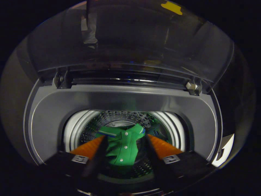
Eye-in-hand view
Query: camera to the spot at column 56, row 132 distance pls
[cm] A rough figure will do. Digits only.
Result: 13
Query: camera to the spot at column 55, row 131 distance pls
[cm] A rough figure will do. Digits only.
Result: 12
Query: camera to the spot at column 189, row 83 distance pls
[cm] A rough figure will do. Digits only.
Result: 15
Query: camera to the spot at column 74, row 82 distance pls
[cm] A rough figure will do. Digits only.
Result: 13
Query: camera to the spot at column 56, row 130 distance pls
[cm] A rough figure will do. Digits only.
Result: 13
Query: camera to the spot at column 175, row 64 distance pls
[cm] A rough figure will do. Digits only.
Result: 12
